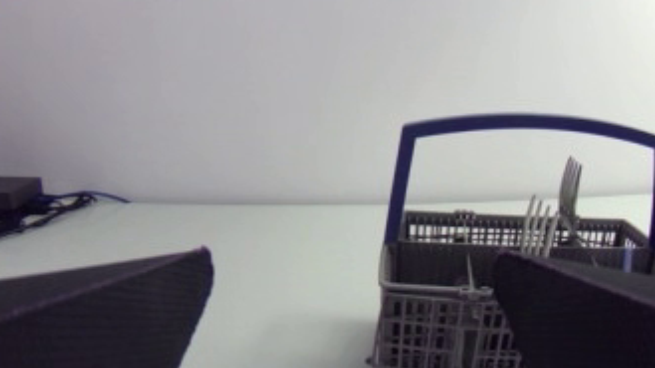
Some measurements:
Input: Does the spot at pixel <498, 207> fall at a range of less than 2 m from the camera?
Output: yes
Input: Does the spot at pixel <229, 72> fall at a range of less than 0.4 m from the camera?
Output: no
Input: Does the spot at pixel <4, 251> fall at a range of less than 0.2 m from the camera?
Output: no
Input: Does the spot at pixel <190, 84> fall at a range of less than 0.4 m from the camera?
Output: no
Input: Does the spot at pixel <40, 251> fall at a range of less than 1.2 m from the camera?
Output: yes
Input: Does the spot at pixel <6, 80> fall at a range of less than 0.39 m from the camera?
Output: no
